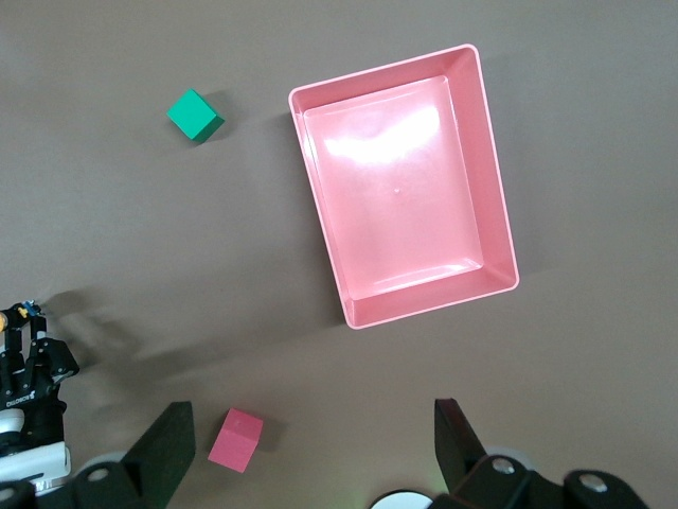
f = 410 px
### Which side should I shove the pink cube at (236, 442) from, left or right, so it slides out of the frame across the more distant side edge?
left

### Suppose the green cube at (192, 113) exactly fills one box and the pink plastic bin at (396, 140) exactly fills another. Which box holds the green cube at (192, 113), the bigger box or the smaller box?
the smaller box

